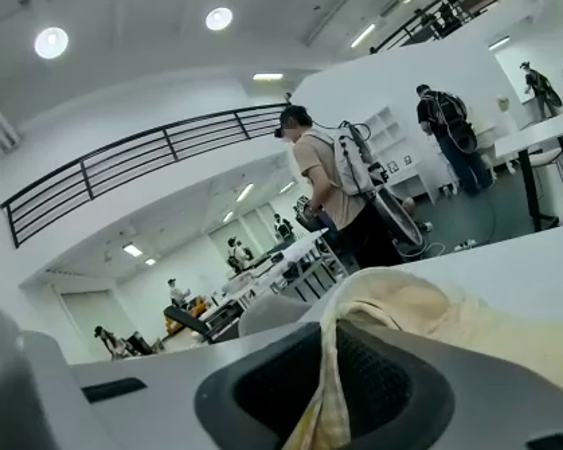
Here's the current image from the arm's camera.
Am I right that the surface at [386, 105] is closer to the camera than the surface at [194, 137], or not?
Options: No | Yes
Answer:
Yes
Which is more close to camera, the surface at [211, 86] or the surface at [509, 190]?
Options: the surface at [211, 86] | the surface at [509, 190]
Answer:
the surface at [509, 190]
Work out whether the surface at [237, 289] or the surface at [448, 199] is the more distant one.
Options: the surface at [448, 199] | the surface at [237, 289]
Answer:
the surface at [448, 199]
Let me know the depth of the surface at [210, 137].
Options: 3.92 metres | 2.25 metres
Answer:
3.92 metres
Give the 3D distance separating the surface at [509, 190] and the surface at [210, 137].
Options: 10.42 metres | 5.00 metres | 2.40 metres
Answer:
5.00 metres
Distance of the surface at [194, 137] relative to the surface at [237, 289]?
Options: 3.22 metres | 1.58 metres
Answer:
3.22 metres
